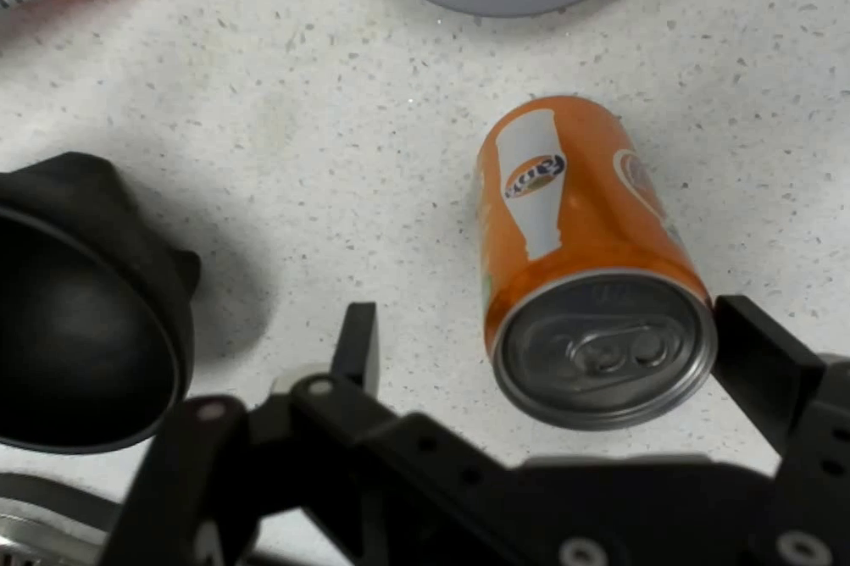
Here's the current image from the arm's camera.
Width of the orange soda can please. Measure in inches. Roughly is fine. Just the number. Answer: 2
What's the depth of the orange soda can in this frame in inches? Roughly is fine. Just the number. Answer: 6
